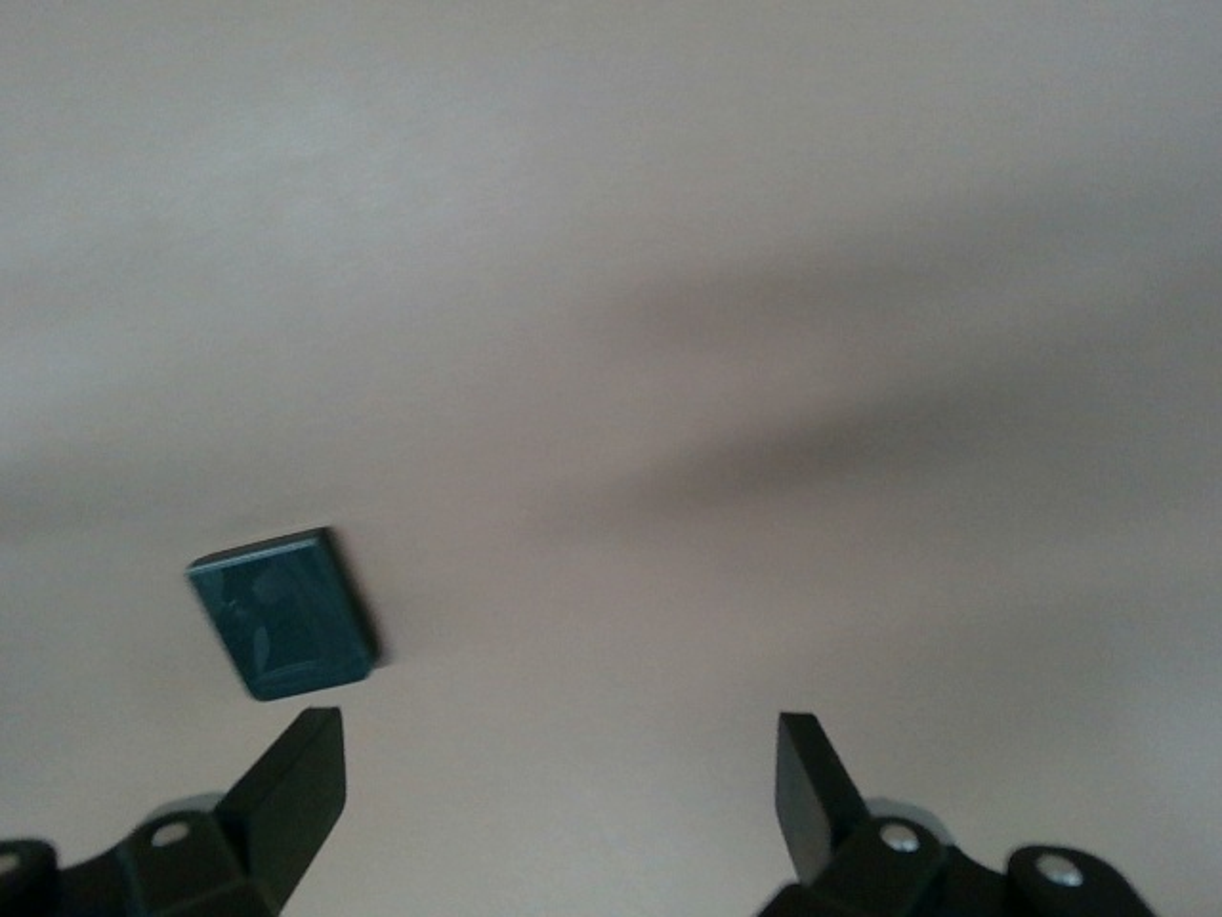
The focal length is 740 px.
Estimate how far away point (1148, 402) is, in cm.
34.4
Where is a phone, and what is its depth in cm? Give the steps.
Pixel: (283, 618)
Endpoints: (254, 543), (323, 688)
Size in pixels = √((323 − 254)² + (688 − 543)²) = 161 px
Actual size ≈ 8.6 cm
Distance from the camera = focal length × actual size ÷ size in pixels = 740 × 8.6 ÷ 161 = 39.5 cm
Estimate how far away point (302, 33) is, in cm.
30.2
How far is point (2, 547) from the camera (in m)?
0.387
